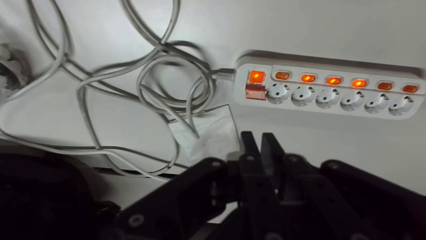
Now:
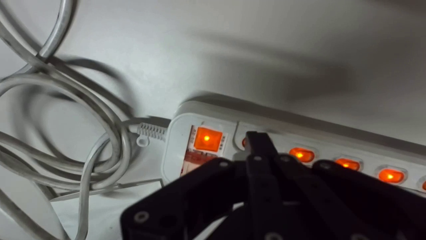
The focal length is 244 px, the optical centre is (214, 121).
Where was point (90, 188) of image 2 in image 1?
[191, 113]
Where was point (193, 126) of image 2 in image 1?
[249, 70]
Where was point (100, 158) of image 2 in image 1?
[193, 96]
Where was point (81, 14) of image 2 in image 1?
[181, 16]
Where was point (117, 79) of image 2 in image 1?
[200, 50]
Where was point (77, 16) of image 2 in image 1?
[178, 17]
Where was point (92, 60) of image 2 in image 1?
[186, 41]
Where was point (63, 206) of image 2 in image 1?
[174, 126]
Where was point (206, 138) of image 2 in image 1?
[255, 76]
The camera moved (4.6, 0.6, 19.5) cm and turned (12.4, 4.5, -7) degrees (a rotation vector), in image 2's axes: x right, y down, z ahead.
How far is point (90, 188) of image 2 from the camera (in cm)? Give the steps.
Match in image 1: (191, 113)
Lens distortion: small
Corrected for the turn = (191, 113) rotated by (-12.4, -4.5, 7) degrees = (169, 162)
Shift in x = 169 − 90 = 79 px
Pixels from centre = 169 − 214 = -45 px
Depth = (focal length × move right − pixels from centre × move ahead) / shift = (244 × 4.6 − (-45) × 19.5) / 79 = (1122.4 − (-877.5)) / 79 = 1999.9 / 79 = 25.3 cm
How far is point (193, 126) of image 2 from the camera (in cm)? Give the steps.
Match in image 1: (249, 70)
Lens distortion: small
Corrected for the turn = (249, 70) rotated by (-12.4, -4.5, 7) degrees = (232, 127)
Shift in x = 232 − 193 = 39 px
Pixels from centre = 232 − 214 = 18 px
Depth = (focal length × move right − pixels from centre × move ahead) / shift = (244 × 4.6 − 18 × 19.5) / 39 = (1122.4 − 351) / 39 = 771.4 / 39 = 19.8 cm
